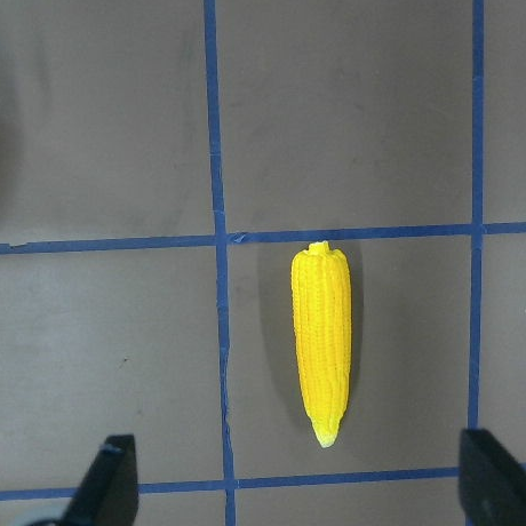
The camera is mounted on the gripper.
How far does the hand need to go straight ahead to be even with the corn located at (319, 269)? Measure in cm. About 29.0 cm
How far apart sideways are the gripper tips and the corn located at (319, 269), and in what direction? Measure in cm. Right by 4.0 cm
